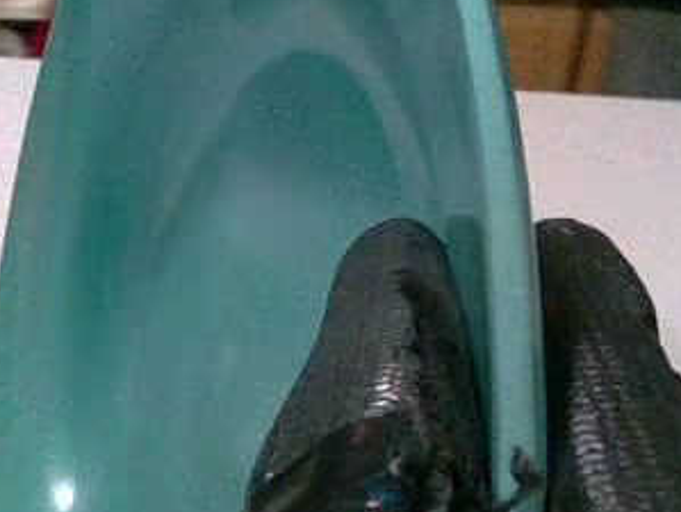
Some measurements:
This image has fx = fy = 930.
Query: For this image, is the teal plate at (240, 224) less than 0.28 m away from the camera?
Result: Yes
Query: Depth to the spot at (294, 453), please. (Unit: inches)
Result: 2.6 in
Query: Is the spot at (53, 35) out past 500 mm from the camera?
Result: No
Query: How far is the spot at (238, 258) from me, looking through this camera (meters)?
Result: 0.171 m
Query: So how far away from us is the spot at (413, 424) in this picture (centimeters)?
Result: 6.2 cm
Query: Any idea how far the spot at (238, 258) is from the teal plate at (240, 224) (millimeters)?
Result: 6 mm
